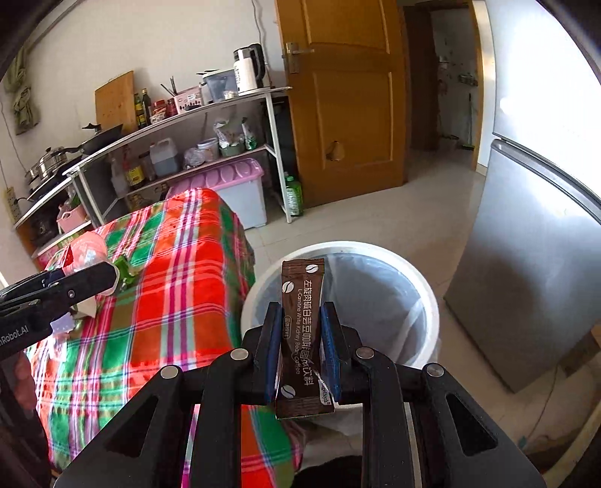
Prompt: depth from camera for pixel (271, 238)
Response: Roughly 120.0 cm.

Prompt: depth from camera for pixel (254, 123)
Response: Roughly 123.5 cm.

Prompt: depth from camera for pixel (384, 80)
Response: Roughly 100.7 cm.

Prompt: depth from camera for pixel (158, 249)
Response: Roughly 33.0 cm.

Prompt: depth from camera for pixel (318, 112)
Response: Roughly 105.1 cm.

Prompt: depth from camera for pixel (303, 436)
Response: Roughly 20.4 cm.

